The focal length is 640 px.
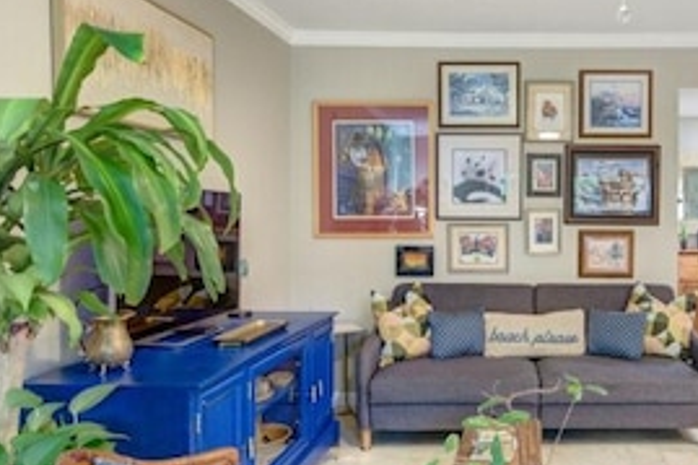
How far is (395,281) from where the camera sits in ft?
14.3

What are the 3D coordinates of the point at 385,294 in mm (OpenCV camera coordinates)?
(291, 415, 4350)

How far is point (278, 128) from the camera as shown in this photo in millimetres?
4297

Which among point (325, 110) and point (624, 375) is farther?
point (325, 110)

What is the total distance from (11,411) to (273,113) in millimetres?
2701

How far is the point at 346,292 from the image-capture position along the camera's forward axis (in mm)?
4440

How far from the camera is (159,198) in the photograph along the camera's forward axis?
1510 millimetres

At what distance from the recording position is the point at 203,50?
3372 millimetres

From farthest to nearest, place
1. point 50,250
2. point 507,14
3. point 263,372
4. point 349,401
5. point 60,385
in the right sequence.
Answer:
point 349,401 > point 507,14 > point 263,372 > point 60,385 > point 50,250

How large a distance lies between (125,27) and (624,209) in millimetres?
2979

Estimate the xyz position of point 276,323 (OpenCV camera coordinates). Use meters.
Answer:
(-0.29, 0.42, 3.19)

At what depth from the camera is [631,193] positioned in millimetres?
3945

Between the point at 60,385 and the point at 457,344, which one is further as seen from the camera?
the point at 457,344

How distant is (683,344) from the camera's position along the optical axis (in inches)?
135

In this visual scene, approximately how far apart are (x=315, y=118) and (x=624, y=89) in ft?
6.85

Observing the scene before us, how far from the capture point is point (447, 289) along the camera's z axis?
4.11m

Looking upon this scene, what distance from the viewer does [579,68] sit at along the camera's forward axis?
13.2 ft

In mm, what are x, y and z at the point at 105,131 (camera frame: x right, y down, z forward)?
(-489, -220, 1555)

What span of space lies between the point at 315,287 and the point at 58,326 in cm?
209

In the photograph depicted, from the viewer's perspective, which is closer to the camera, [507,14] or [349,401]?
[507,14]

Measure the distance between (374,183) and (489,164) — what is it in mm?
777

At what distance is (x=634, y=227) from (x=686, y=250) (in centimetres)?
180

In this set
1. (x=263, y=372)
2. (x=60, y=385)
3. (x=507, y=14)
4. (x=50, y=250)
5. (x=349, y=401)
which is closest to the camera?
(x=50, y=250)
